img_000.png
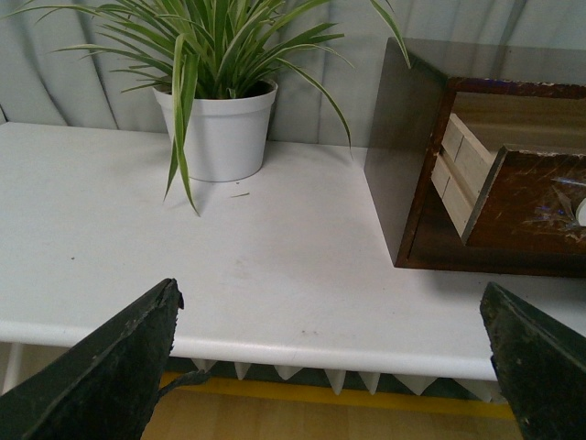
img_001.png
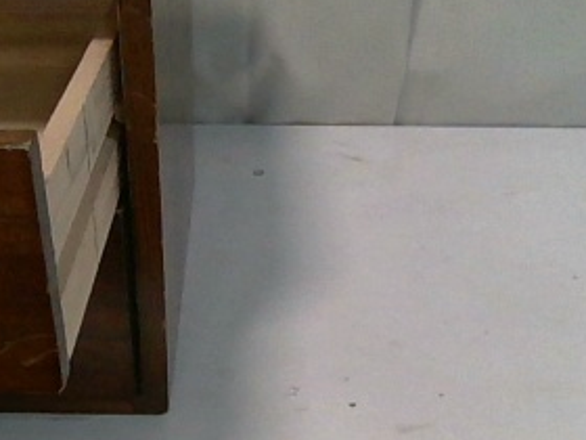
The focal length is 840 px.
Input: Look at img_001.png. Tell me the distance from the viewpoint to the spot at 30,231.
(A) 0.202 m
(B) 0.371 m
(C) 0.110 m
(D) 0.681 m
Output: A
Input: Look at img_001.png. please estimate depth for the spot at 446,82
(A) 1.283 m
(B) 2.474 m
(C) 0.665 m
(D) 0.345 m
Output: C
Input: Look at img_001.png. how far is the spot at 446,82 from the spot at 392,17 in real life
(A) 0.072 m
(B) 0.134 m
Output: A
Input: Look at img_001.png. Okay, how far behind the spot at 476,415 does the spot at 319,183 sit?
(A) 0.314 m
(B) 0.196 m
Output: B
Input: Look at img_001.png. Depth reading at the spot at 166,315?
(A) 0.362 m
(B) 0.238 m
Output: A
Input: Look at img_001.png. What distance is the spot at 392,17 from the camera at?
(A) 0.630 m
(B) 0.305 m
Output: A
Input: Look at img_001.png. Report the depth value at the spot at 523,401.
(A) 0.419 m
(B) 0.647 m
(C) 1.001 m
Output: A
